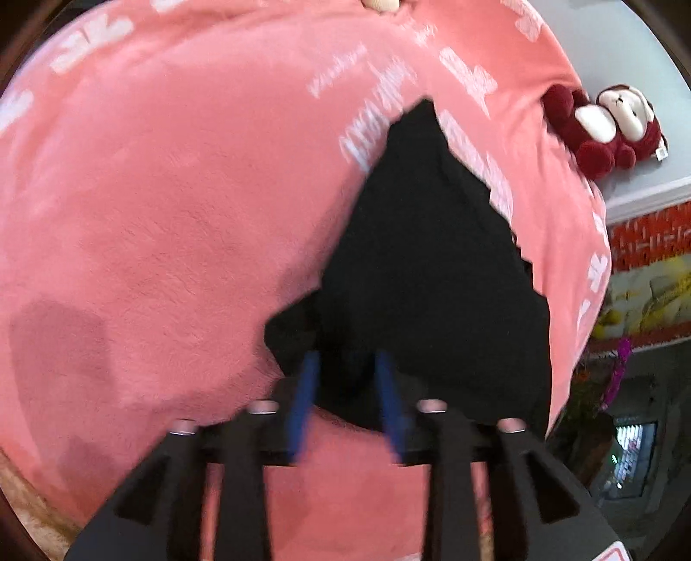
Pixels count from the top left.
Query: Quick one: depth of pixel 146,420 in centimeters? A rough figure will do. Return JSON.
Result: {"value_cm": 11}
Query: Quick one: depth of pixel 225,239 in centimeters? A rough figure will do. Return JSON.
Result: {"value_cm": 15}
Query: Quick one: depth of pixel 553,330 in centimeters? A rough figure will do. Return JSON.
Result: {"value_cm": 48}
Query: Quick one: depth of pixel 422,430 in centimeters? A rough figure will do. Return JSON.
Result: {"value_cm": 7}
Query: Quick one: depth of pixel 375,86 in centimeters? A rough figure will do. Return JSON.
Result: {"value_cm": 27}
